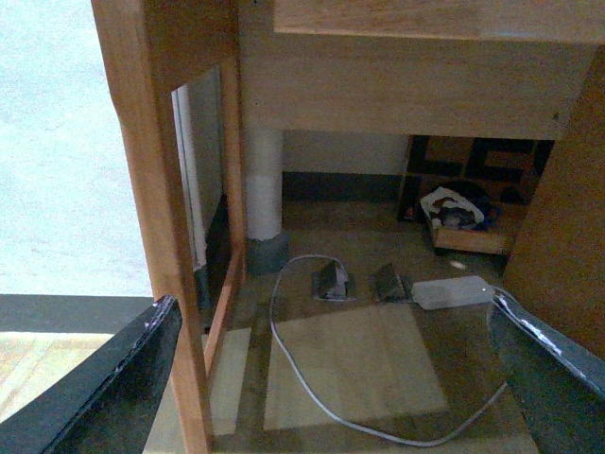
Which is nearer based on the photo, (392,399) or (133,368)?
(133,368)

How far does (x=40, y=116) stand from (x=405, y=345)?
0.819m

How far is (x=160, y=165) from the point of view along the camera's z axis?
13.07 inches

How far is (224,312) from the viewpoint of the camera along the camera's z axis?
816 mm

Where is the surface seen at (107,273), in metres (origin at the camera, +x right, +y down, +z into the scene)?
(-0.411, 0.087, 0.792)

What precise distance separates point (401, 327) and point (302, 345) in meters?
0.233

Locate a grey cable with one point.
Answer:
(312, 396)

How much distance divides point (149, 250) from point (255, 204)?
578 mm

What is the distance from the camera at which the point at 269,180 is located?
3.072 feet

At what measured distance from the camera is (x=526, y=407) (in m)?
0.086

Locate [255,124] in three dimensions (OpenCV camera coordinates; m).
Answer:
(-0.106, -0.248, 0.863)

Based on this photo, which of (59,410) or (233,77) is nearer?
(59,410)

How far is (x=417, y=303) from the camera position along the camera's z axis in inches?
36.31

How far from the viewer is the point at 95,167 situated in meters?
0.662

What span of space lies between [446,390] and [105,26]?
780 mm

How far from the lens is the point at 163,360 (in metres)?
0.091

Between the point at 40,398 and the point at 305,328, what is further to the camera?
the point at 305,328

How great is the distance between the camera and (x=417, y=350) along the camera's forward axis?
815mm
